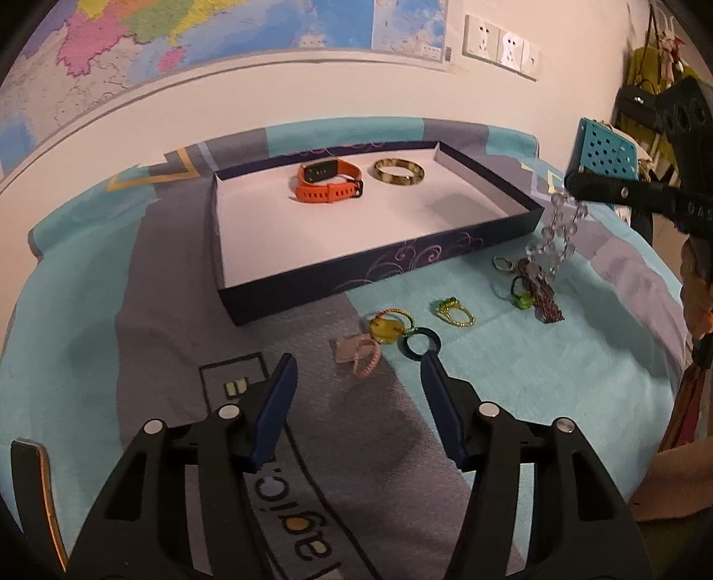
Hey, which is nearer the camera, the spot at pixel (164, 163) or the spot at pixel (260, 400)? Return JSON.
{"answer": "spot at pixel (260, 400)"}
Camera distance of the spot at pixel (284, 186)? In cm, please. Return JSON.
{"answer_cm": 27.1}
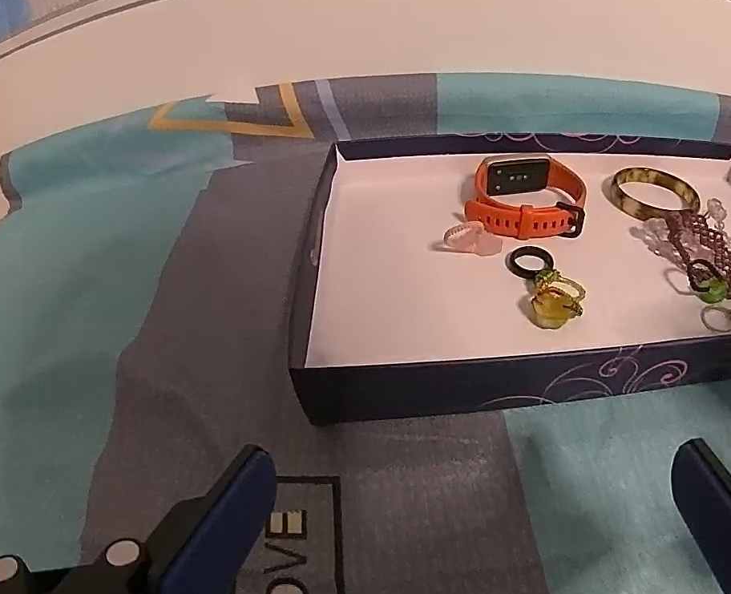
Hey, which is nearer the camera, the spot at pixel (574, 240) or the spot at pixel (475, 85)? Return JSON.
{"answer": "spot at pixel (574, 240)"}
Camera distance of the spot at pixel (411, 548)? In cm, please. Return JSON.
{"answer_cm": 14.3}
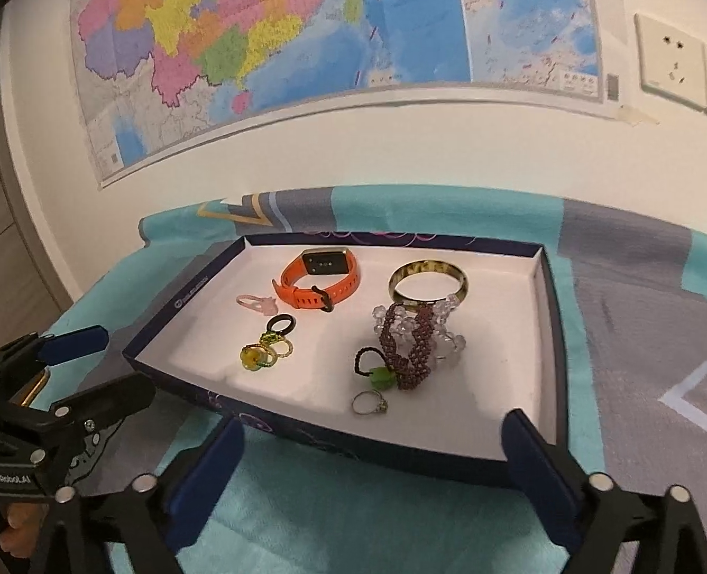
Hey, which is nearer the camera, the spot at pixel (564, 106) or the spot at pixel (545, 374)? Return JSON.
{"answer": "spot at pixel (545, 374)"}
Camera distance of the spot at pixel (150, 197)? In cm, please. Return JSON.
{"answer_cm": 52.6}
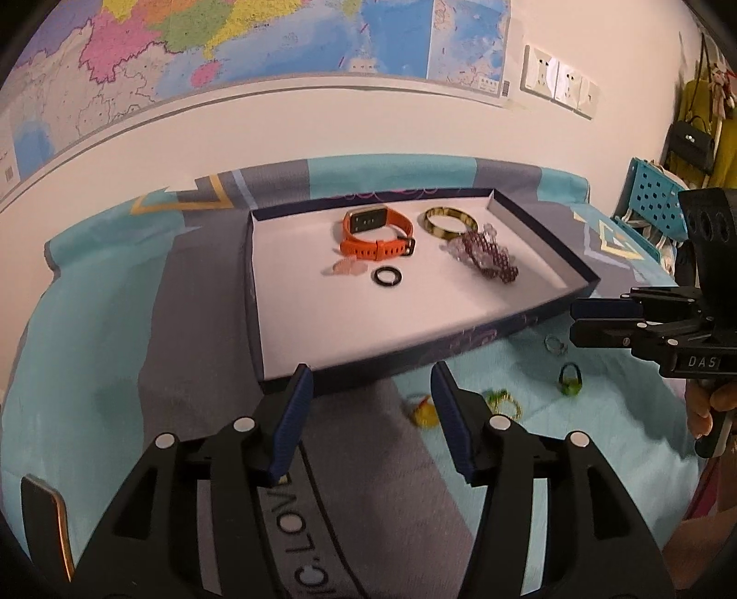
Hey, which is nearer the camera, the spot at pixel (345, 405) or the spot at pixel (254, 102)? Return JSON.
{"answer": "spot at pixel (345, 405)"}
Camera distance of the spot at pixel (155, 263)? In cm, please. Return JSON.
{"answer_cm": 22.8}
